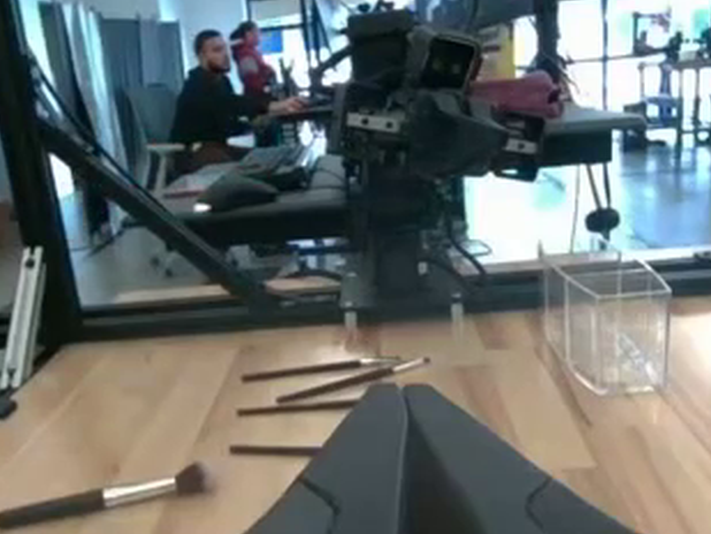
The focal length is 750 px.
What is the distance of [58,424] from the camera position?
0.59 meters

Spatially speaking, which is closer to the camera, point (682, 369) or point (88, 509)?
point (88, 509)

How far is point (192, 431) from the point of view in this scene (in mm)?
560

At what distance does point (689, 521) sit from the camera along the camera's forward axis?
0.41 m

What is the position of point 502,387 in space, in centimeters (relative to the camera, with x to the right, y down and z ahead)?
(11.4, 9.5, 58.5)

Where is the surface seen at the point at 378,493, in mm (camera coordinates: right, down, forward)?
(2, 22, 71)

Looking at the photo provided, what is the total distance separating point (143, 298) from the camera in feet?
2.80

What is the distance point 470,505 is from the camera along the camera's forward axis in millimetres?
72

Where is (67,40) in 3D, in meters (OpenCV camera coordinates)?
(-1.819, -1.428, 4.703)

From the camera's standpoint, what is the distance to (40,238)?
0.74 m

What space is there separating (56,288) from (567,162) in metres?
0.73

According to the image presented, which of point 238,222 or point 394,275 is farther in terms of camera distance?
point 238,222

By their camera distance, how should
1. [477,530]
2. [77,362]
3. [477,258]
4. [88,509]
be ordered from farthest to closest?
[477,258] → [77,362] → [88,509] → [477,530]

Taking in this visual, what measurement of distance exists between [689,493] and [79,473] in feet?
1.29

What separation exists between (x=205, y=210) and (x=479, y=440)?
1.03 metres

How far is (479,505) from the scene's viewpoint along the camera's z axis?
2.79 inches

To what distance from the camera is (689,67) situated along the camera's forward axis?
4378mm

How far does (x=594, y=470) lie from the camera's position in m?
0.46

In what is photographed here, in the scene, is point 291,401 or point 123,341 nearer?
point 291,401

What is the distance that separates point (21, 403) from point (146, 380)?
0.11 meters

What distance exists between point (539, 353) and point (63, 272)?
1.566 feet

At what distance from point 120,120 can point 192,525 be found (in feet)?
15.71

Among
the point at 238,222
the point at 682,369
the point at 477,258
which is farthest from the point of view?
the point at 238,222
